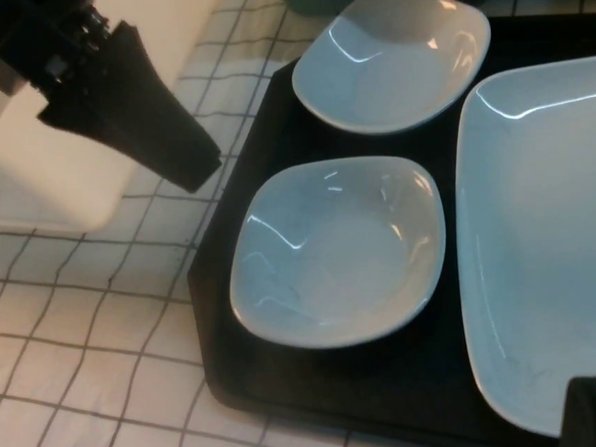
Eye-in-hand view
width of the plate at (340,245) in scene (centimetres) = 12.7
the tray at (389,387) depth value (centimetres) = 35.7
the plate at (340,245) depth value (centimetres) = 41.5
